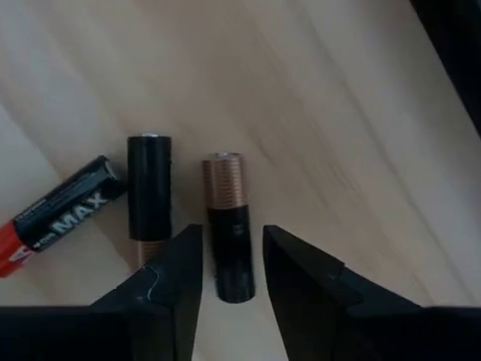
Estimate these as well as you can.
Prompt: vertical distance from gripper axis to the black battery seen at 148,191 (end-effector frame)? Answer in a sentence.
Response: The up/down move of the end effector in its own frame that lines it up with the black battery seen at 148,191 is 0.7 inches up.

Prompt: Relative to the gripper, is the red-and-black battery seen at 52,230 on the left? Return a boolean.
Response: true

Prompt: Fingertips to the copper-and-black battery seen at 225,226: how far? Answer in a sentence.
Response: Right now, the copper-and-black battery seen at 225,226 is 0.2 inches from the gripper tips.

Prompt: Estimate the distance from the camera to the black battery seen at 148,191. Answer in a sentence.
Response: The camera depth at the black battery seen at 148,191 is 4.0 inches.

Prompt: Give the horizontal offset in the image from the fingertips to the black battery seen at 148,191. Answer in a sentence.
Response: The side offset from the fingertips to the black battery seen at 148,191 works out to 1.0 inches to the left.

